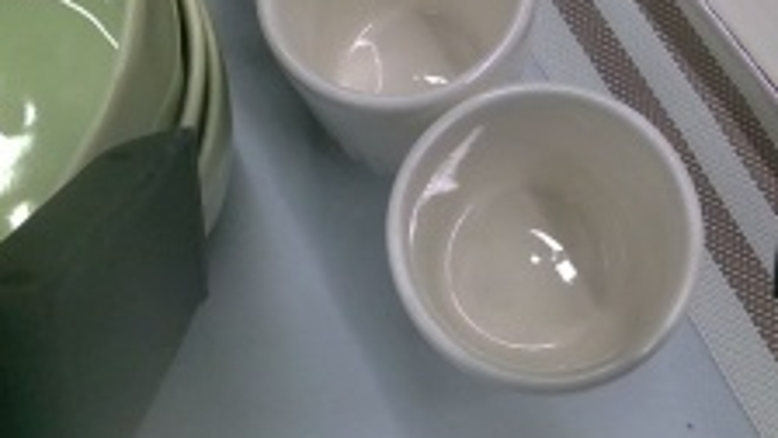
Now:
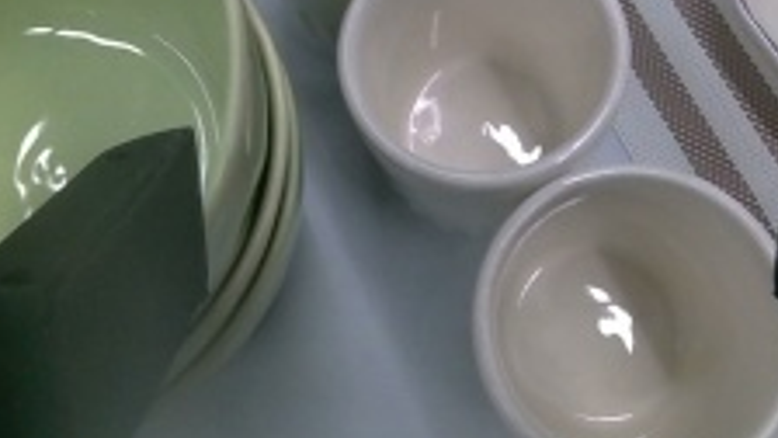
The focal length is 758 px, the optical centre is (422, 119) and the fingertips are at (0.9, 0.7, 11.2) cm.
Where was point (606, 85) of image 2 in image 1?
[515, 3]
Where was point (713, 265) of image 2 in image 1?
[626, 182]
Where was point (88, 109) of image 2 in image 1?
[18, 59]
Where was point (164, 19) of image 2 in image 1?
out of view
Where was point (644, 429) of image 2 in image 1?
[573, 351]
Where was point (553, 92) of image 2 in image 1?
[474, 26]
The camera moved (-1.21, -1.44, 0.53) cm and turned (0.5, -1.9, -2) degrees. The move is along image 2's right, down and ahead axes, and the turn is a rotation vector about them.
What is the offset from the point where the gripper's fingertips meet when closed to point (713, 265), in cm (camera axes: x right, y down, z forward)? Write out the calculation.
Match in image 1: (626, 182)
Lens distortion: small
Without the rotation = (626, 182) rotated by (-0.5, 1.9, 2) degrees = (651, 197)
Shift in y = 197 - 265 = -68 px
Pixels from centre = 197 - 119 = 78 px
Depth = (focal length · move down - pixels from centre · move ahead) / shift = (758 · (-1.44) - 78 · 0.53) / (-68) = (-1091.52 - 41.34) / (-68) = -1132.86 / (-68) = 16.7 cm
Right of the camera = (x - centre x) · depth / focal length = (713 - 422) · 16.7 / 758 = 6.4 cm
Down from the camera = (y - centre y) · depth / focal length = (265 - 119) · 16.7 / 758 = 3.2 cm
Offset = (right, down, depth) - fingertips = (6.4, 3.2, 16.7) - (0.9, 0.7, 11.2) = (5.5, 2.5, 5.5) cm
Between the fingers? no
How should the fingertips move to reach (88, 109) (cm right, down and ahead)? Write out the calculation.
Match in image 1: (18, 59)
Lens distortion: small
Without the rotation = (18, 59) rotated by (-0.5, 1.9, 2) degrees = (52, 53)
Shift in y = 53 - 109 = -56 px
Pixels from centre = 53 - 119 = -66 px
Depth = (focal length · move down - pixels from centre · move ahead) / shift = (758 · (-1.44) - (-66) · 0.53) / (-56) = (-1091.52 - (-34.98)) / (-56) = -1056.54 / (-56) = 18.9 cm
Right of the camera = (x - centre x) · depth / focal length = (88 - 422) · 18.9 / 758 = -8.3 cm
Down from the camera = (y - centre y) · depth / focal length = (109 - 119) · 18.9 / 758 = -0.2 cm
Offset = (right, down, depth) - fingertips = (-8.3, -0.2, 18.9) - (0.9, 0.7, 11.2) = (-9.2, -0.9, 7.7) cm
Between the fingers? no
